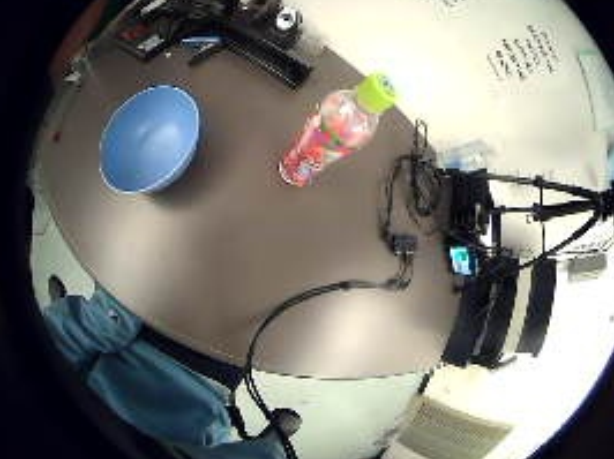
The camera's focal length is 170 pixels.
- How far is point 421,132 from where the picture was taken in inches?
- 17.7in, roughly.
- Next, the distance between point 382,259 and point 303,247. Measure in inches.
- That's roughly 7.2in.
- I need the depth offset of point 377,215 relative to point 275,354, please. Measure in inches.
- The gap is 3.5in.
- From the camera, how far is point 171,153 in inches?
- Looks like 7.9in.
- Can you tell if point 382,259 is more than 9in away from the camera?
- yes
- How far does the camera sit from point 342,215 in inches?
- I'd estimate 12.8in.
